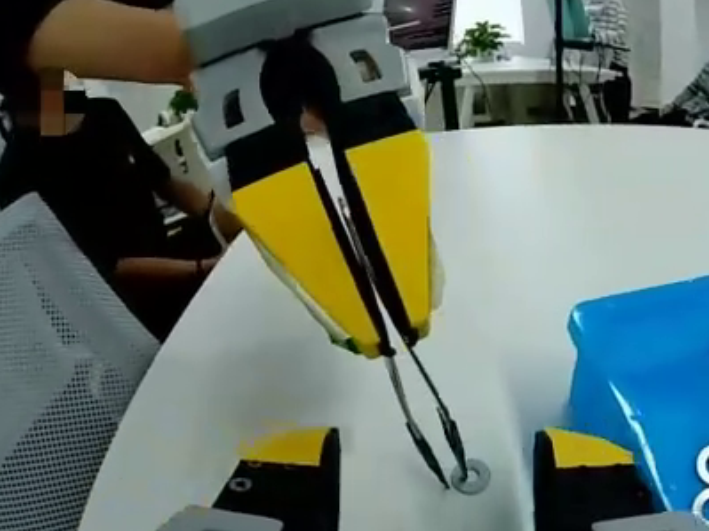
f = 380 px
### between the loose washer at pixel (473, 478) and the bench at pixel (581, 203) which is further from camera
The bench

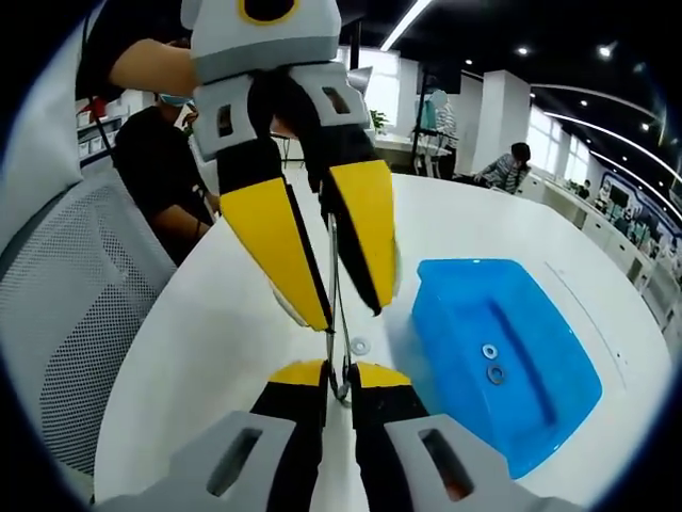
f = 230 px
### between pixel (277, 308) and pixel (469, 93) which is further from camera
Pixel (469, 93)

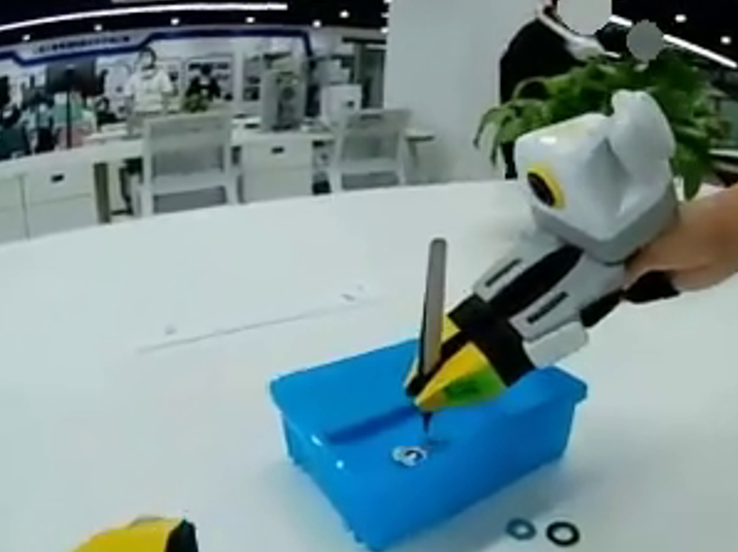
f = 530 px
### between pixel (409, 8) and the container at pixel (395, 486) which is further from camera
Pixel (409, 8)

